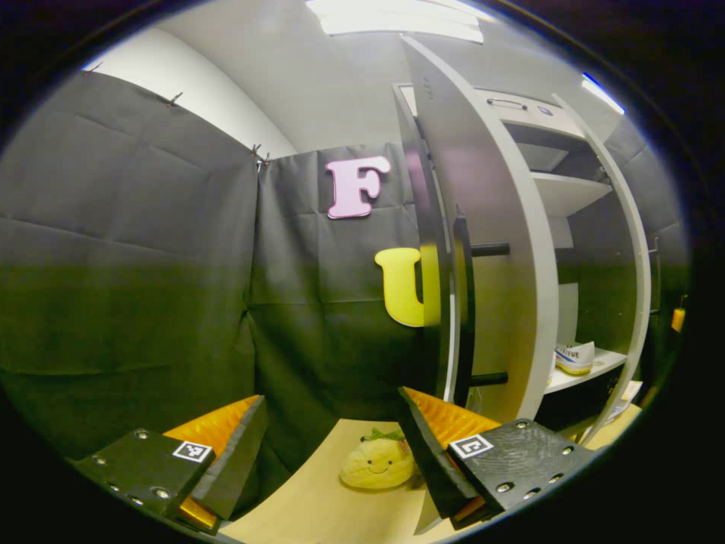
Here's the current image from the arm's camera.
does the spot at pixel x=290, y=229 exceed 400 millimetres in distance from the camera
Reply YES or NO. YES
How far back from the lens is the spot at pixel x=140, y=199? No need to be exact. 467 millimetres
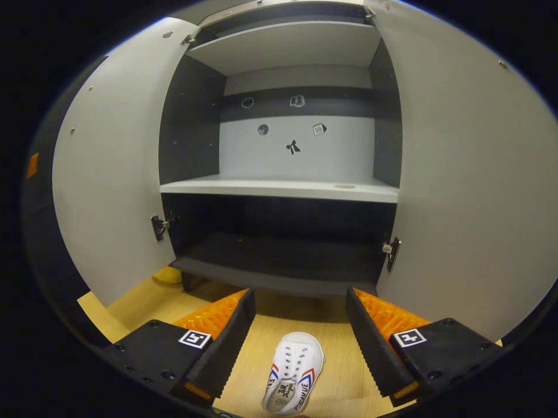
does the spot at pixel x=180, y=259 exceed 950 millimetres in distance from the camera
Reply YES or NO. NO
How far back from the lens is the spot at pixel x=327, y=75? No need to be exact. 422 millimetres
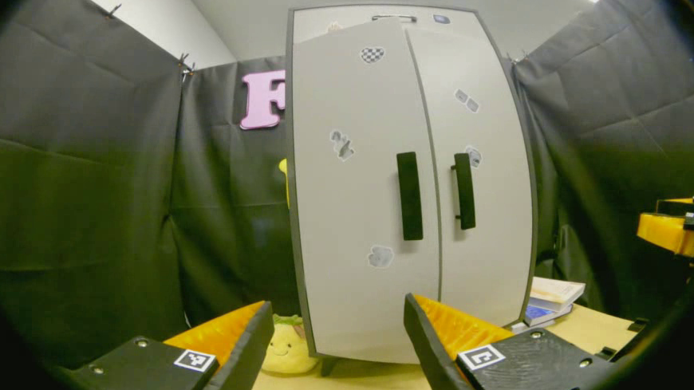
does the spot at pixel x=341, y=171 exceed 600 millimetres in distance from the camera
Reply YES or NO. NO
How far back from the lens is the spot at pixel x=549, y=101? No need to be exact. 943 millimetres
